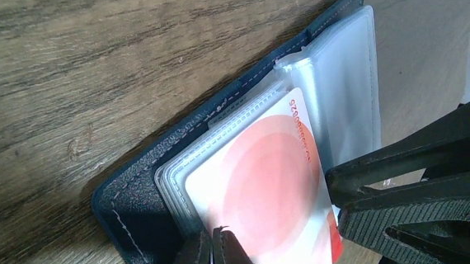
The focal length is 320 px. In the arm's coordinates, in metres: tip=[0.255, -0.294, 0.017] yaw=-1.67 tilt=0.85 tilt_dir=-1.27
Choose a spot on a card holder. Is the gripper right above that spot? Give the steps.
Card holder: at (129, 209)
Spot straight below the gripper: (190, 241)
Error right in the image ≈ -0.023 m
Error up in the image ≈ 0.018 m
Image right, in the arm's axes = (cos(yaw), sin(yaw)) = (cos(-1.67), sin(-1.67)) = (-0.099, -0.995)
Image up, in the arm's axes = (-sin(yaw), cos(yaw)) = (0.995, -0.099)
Move = error right · image right + error up · image up = -0.023 · (-0.099, -0.995) + 0.018 · (0.995, -0.099) = (0.020, 0.021) m
New position = tip + move = (0.255, -0.294) + (0.020, 0.021) = (0.275, -0.273) m
Length of the move = √(0.020² + 0.021²) = 0.029 m
Lined up (within 0.02 m)? 0.029 ≥ 0.02, so no
